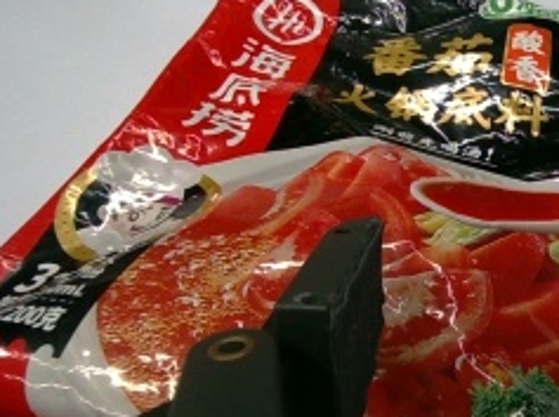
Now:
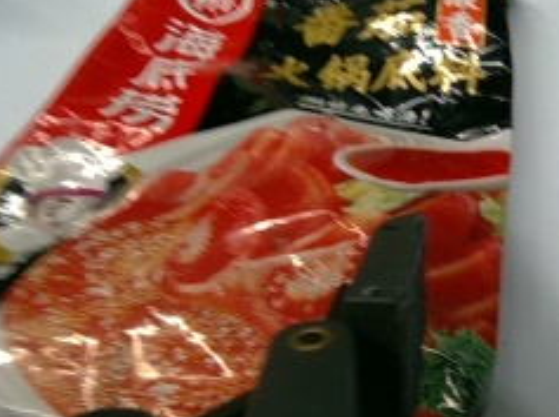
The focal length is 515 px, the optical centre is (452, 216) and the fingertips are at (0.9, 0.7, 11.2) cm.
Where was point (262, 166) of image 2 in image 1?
[341, 190]
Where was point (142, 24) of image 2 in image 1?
[220, 41]
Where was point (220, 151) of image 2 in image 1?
[297, 172]
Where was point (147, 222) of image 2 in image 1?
[232, 236]
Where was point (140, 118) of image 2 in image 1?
[216, 132]
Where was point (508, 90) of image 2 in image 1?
out of view
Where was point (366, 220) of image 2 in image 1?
[445, 252]
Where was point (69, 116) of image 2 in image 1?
[152, 125]
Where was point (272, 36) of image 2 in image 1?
[343, 63]
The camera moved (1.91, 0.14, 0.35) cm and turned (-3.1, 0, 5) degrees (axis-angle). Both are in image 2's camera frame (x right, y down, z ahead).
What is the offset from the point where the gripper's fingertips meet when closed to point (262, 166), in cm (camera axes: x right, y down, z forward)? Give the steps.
In image 1: (341, 190)
Lens distortion: small
Corrected for the turn = (341, 190) rotated by (3.1, 0, -5) degrees = (338, 172)
Shift in x = 338 − 262 = 76 px
Pixels from centre = 338 − 452 = -114 px
Depth = (focal length × move right − pixels from centre × move ahead) / shift = (515 × 1.91 − (-114) × 0.35) / 76 = (983.65 − (-39.9)) / 76 = 1023.55 / 76 = 13.5 cm
Right of the camera = (x − centre x) × depth / focal length = (262 − 452) × 13.5 / 515 = -5.0 cm
Down from the camera = (y − centre y) × depth / focal length = (166 − 216) × 13.5 / 515 = -1.3 cm
From the fingertips = (right, down, depth) − fingertips = (-5.0, -1.3, 13.5) − (0.9, 0.7, 11.2) = (-5.9, -2.0, 2.3) cm
Between the fingers? no
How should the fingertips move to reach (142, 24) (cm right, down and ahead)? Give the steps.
In image 1: (220, 41)
Lens distortion: small
Corrected for the turn = (220, 41) rotated by (3.1, 0, -5) degrees = (200, 31)
Shift in x = 200 − 142 = 58 px
Pixels from centre = 200 − 452 = -252 px
Depth = (focal length × move right − pixels from centre × move ahead) / shift = (515 × 1.91 − (-252) × 0.35) / 58 = (983.65 − (-88.2)) / 58 = 1071.85 / 58 = 18.5 cm
Right of the camera = (x − centre x) × depth / focal length = (142 − 452) × 18.5 / 515 = -11.1 cm
Down from the camera = (y − centre y) × depth / focal length = (24 − 216) × 18.5 / 515 = -6.9 cm
From the fingertips = (right, down, depth) − fingertips = (-11.1, -6.9, 18.5) − (0.9, 0.7, 11.2) = (-12.0, -7.6, 7.3) cm
Between the fingers? no
